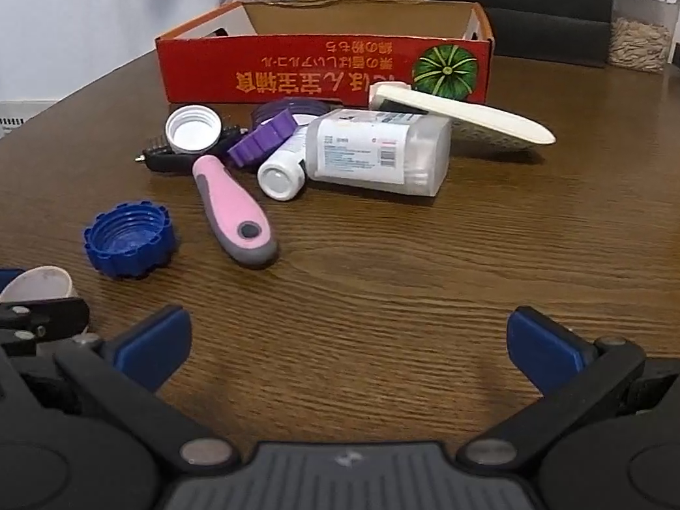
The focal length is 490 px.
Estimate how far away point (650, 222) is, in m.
0.28
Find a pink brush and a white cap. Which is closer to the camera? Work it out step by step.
Pink brush: pixel (238, 223), depth ≈ 25.7 cm
White cap: pixel (282, 175), depth ≈ 30.0 cm
Comparison: 25.7 < 30.0
Closer to the camera: pink brush
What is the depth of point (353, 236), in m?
0.28
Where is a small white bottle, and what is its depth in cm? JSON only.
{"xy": [390, 152], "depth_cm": 28.1}
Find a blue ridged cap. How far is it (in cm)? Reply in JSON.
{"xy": [130, 240], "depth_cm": 25.7}
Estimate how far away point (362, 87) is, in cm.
43.4
